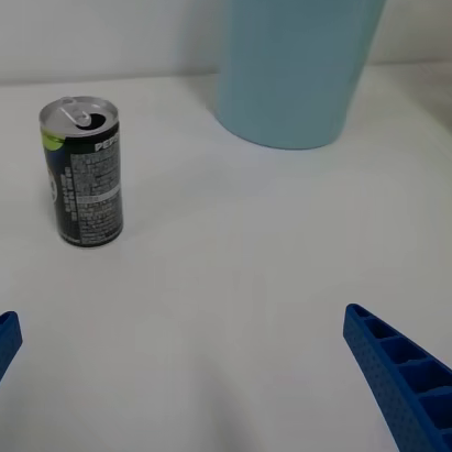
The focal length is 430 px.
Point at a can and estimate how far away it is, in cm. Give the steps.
Pixel: (312, 10)
Opposite edges: (225, 11), (377, 24)
Size in pixels = sqrt((377 - 225)^2 + (24 - 11)^2) = 153 px
Real size: about 14.6 cm
Depth = focal length * real size / size in pixels = 430 * 14.6 / 153 = 41.0 cm
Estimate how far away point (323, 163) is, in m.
0.45
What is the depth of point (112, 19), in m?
0.53
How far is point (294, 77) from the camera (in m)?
0.41
